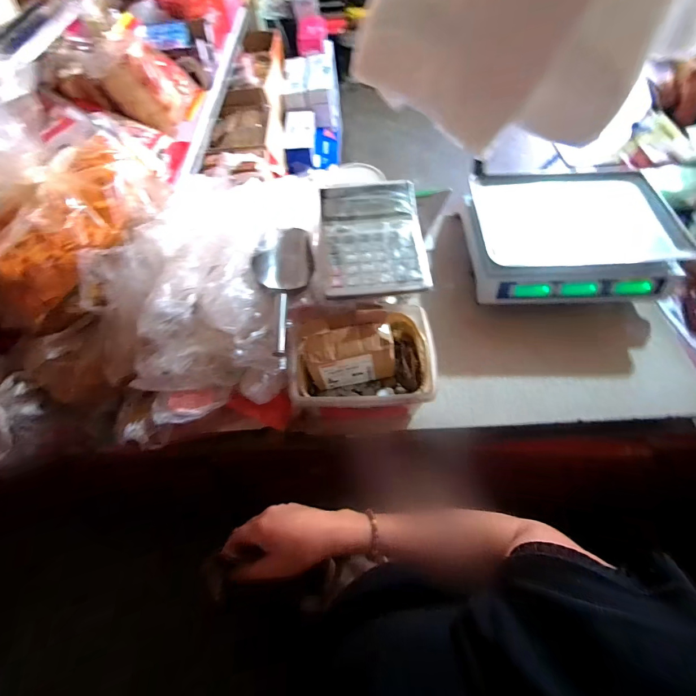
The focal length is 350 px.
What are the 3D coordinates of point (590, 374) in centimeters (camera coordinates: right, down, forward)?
(42.4, 4.6, 60.3)

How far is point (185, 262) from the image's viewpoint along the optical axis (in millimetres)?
509

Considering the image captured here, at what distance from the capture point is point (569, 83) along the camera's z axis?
24.3 centimetres

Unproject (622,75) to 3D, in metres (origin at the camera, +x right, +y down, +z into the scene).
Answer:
(0.180, -0.179, 0.227)

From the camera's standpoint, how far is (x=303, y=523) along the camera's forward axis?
0.37 meters

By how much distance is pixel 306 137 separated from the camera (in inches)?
68.63

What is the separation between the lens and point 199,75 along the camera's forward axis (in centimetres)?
113.7

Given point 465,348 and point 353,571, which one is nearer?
point 353,571

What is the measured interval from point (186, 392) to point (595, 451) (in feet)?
2.50

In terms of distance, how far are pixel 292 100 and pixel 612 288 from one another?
182.4 centimetres

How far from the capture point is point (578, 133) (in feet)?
0.84

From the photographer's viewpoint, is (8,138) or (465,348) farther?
(465,348)

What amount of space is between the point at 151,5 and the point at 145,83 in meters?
0.76

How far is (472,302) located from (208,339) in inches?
18.73

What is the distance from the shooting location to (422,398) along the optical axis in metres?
0.46

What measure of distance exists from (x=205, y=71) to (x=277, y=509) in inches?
54.70

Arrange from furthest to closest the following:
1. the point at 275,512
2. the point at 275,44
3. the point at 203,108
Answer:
the point at 275,44, the point at 203,108, the point at 275,512

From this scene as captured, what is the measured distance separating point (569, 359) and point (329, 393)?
0.43 metres

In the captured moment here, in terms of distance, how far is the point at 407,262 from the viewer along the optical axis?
496 millimetres

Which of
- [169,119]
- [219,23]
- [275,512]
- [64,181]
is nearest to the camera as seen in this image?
[275,512]

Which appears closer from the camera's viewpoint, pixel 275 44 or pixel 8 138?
pixel 8 138

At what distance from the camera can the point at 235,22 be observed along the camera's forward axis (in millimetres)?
1576

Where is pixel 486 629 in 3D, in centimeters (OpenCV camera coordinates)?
(8.1, 16.4, 20.1)
